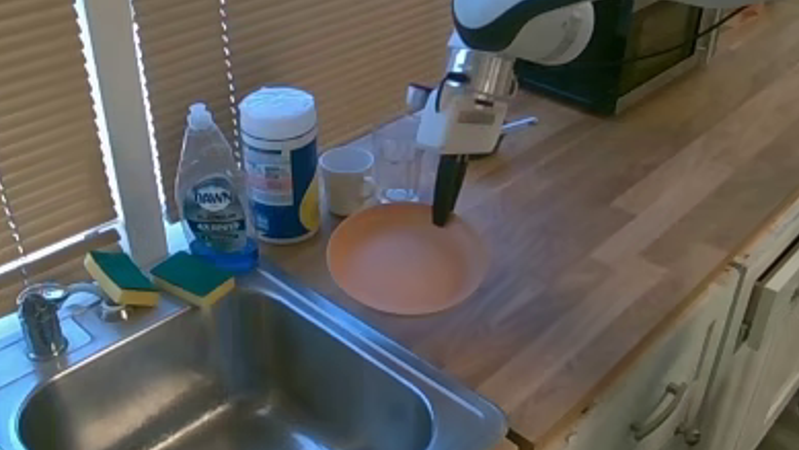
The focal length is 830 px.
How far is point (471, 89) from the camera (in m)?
0.995
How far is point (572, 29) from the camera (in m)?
0.914
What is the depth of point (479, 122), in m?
1.044
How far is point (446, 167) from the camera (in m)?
1.038
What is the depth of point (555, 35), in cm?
90.4
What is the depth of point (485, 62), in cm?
98.8
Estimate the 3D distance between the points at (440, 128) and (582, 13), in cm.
20.2
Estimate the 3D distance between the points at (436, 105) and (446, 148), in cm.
5.5
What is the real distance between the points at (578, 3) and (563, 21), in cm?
8.6
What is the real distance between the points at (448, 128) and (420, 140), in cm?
3.6
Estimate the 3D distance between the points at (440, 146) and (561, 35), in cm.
18.2
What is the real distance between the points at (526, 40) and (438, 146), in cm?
15.9
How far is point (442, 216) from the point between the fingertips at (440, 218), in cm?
1.1
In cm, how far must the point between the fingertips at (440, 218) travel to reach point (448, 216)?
1.3
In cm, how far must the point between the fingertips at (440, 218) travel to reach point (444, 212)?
1.6
